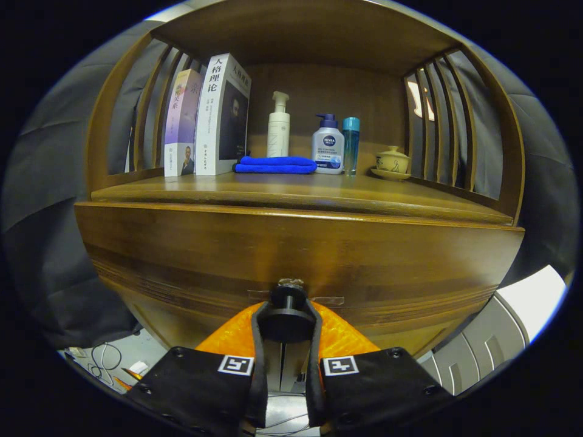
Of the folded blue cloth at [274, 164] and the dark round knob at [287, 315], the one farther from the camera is the folded blue cloth.
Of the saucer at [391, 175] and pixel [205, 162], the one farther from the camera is the saucer at [391, 175].
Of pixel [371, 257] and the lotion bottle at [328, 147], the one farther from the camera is the lotion bottle at [328, 147].
